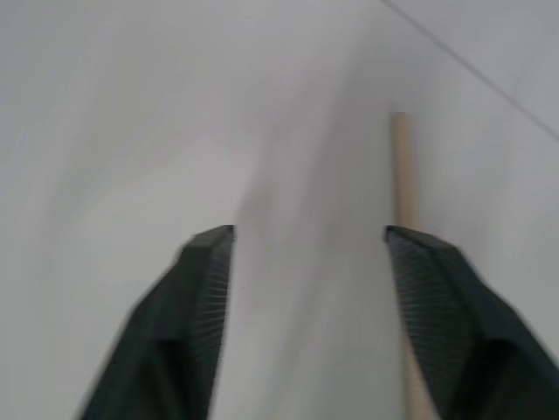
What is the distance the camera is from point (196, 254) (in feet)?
0.25

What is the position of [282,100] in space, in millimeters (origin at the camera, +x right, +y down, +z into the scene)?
(1, -46, 145)

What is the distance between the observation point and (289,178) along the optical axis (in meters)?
0.14

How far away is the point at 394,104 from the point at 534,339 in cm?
11.6

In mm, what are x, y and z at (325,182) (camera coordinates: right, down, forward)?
(19, -12, 145)

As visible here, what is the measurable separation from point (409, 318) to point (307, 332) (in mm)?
54

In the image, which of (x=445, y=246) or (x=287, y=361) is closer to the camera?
(x=445, y=246)

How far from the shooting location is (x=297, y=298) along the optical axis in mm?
134

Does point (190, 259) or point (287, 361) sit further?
point (287, 361)

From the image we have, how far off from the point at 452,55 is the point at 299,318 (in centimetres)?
14.1

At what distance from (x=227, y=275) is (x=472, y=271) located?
5.6 centimetres

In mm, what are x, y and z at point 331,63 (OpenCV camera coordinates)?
(23, -64, 151)

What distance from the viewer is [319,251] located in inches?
5.52

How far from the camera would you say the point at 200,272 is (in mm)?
72

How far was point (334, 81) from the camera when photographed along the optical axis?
0.15 m

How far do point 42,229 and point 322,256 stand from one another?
4.13 inches

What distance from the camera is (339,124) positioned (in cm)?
14.9

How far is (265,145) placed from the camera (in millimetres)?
142

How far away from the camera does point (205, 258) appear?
75mm

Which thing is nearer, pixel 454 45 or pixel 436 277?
pixel 436 277
